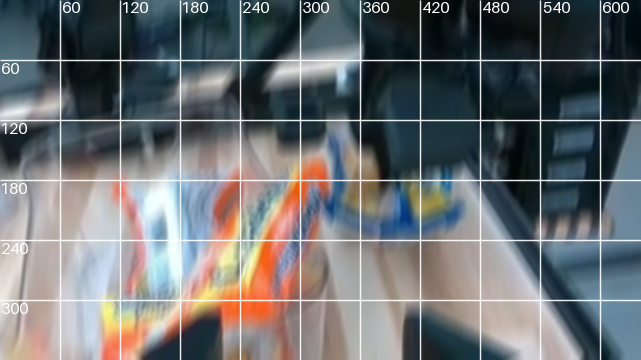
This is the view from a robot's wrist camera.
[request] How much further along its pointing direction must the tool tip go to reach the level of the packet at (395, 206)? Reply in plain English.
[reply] Projected onto the approach axis, the distance from the fingertips to the packet at (395, 206) comes to 12.8 inches.
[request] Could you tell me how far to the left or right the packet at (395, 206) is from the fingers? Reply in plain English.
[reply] For the fingers to line up with the packet at (395, 206), the hand should shift 3.7 inches to the right.
